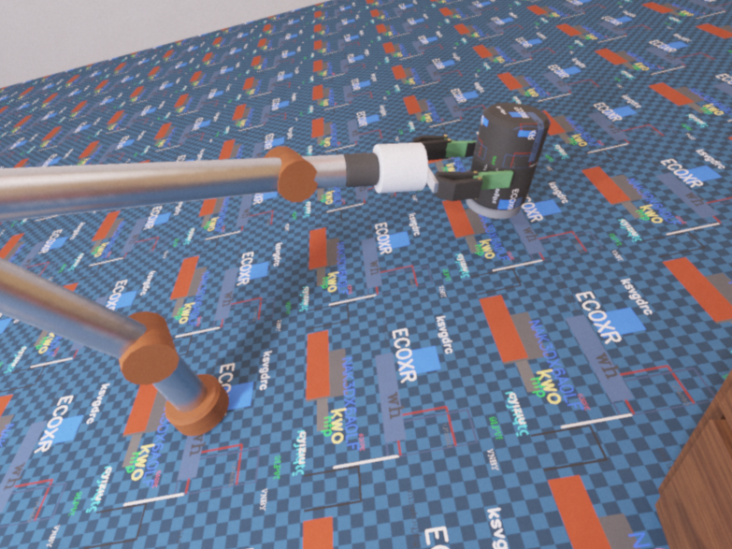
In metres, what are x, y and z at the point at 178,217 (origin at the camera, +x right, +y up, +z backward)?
(-0.402, 0.122, -0.942)

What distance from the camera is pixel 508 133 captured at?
55.0cm

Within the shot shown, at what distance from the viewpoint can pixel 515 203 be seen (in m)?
0.614

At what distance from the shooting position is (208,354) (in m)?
0.636

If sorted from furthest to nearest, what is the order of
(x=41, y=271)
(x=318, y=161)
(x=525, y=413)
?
(x=41, y=271) > (x=318, y=161) > (x=525, y=413)

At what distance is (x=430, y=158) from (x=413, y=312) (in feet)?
0.738

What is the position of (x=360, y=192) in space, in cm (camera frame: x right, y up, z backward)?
(-1.1, 16.2, -86.2)

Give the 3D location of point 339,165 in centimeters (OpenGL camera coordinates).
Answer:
(-3.3, 13.8, -55.5)

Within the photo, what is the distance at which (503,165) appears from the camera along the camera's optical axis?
57.6cm

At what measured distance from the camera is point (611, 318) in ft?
1.766

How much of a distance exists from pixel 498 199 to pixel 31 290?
21.07 inches

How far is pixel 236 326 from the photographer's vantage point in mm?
665

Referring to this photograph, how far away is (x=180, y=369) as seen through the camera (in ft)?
1.631

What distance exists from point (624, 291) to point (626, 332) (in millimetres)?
67

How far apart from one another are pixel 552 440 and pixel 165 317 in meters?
0.588

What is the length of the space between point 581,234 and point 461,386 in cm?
31.4

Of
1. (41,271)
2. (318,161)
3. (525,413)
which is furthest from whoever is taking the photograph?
(41,271)

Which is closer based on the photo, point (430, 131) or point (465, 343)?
point (465, 343)

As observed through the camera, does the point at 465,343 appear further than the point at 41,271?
No

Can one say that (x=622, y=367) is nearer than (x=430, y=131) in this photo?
Yes

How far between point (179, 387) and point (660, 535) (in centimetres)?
48.9

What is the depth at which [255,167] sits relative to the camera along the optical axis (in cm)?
50.7

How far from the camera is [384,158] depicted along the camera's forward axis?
555 mm
